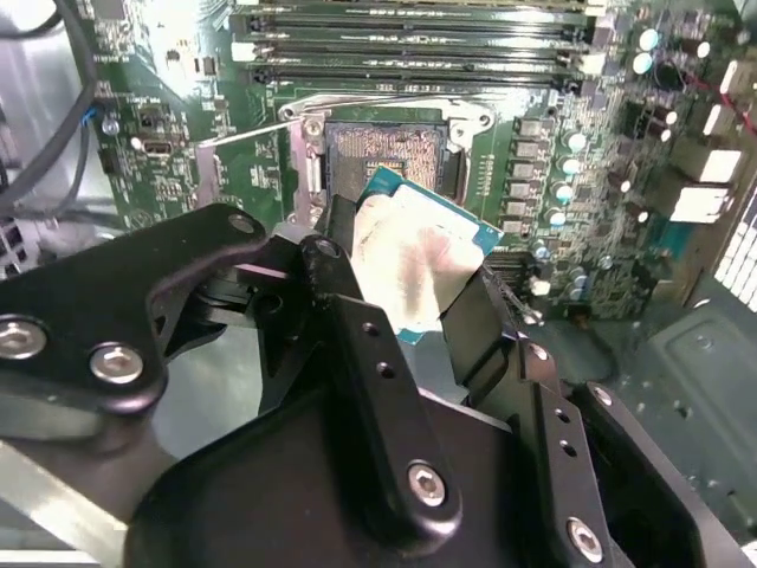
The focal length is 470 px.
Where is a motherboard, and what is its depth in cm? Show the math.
Position in the image: (542, 113)
Endpoints: (101, 159), (737, 159)
Apparent size = 737 - 101 = 636 px
Actual size ≈ 30.1 cm
Depth = focal length · actual size / apparent size = 470 · 30.1 / 636 = 22.2 cm
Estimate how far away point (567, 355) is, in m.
0.266
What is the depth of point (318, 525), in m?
0.060
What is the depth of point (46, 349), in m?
0.060
